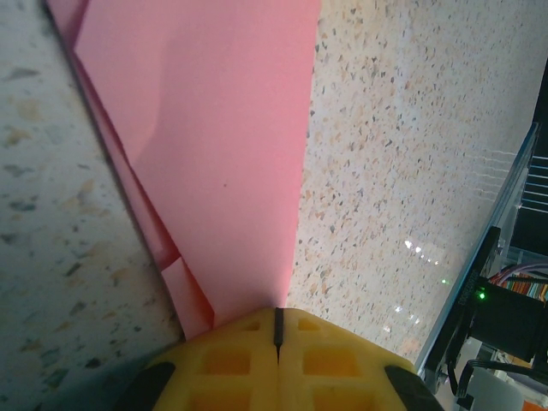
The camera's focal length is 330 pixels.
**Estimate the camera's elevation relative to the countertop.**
About 5.3 cm

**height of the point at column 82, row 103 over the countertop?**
About 0.0 cm

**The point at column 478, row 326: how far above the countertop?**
About 2.4 cm

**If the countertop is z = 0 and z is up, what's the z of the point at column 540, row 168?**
About 1.6 cm

